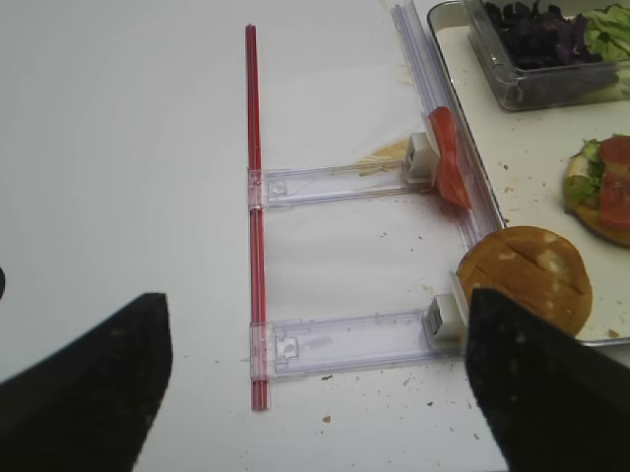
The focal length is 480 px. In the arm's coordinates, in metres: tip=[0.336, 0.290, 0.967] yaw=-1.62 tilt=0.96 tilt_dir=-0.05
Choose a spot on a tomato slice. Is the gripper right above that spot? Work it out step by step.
Tomato slice: pixel (451, 187)
Where the gripper would land: (317, 451)
Offset right in the picture ≈ 0.103 m
Offset up in the picture ≈ 0.172 m
Picture right, in the arm's axes = (cos(yaw), sin(yaw)) = (cos(-1.62), sin(-1.62)) = (-0.049, -0.999)
Picture up, in the arm's axes = (-sin(yaw), cos(yaw)) = (0.999, -0.049)
Move = offset right * picture right + offset up * picture up = 0.103 * (-0.049, -0.999) + 0.172 * (0.999, -0.049) = (0.167, -0.111) m
New position = tip + move = (0.336, 0.290) + (0.167, -0.111) = (0.503, 0.179) m
Length of the move = sqrt(0.167^2 + (-0.111)^2) = 0.201 m
Lined up (within 0.02 m)? 0.201 >= 0.02, so no
